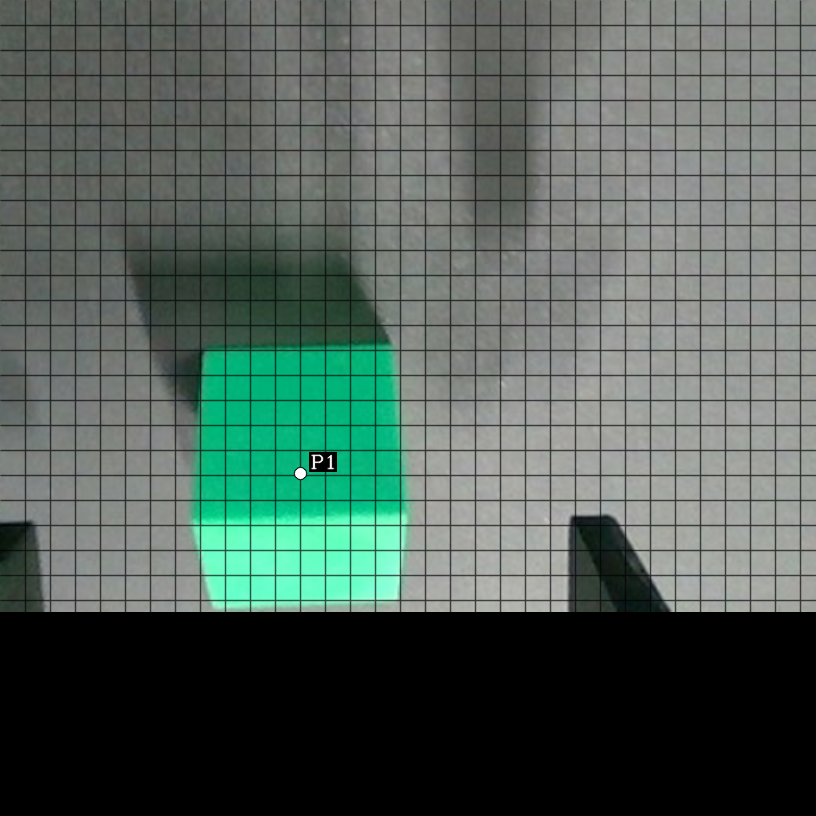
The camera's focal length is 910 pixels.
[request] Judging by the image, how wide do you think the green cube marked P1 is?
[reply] 3.5 centimeters
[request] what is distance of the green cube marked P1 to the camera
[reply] 15.2 centimeters
